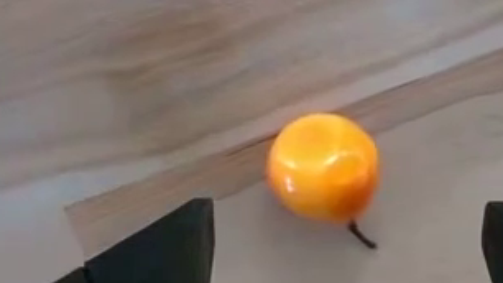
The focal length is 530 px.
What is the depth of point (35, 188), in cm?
15.7
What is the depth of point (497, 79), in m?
0.178
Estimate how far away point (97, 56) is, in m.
0.155
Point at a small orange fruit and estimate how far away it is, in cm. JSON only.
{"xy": [321, 170], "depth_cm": 14.4}
